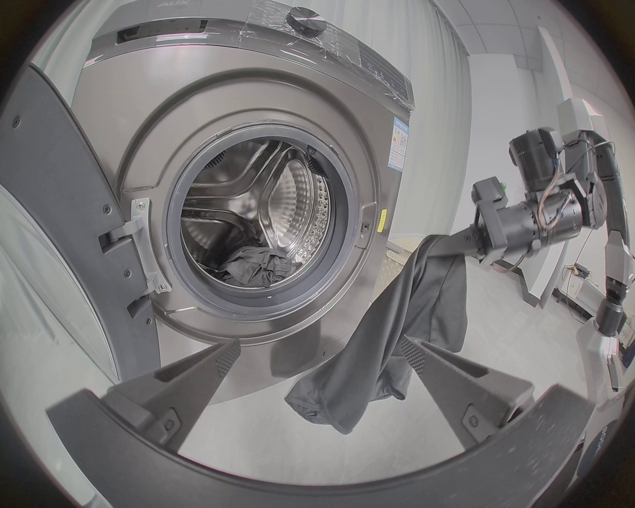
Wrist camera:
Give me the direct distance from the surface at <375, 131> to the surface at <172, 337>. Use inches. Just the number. 20.2
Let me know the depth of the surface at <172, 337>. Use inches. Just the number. 8.3
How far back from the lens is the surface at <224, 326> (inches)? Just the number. 10.9
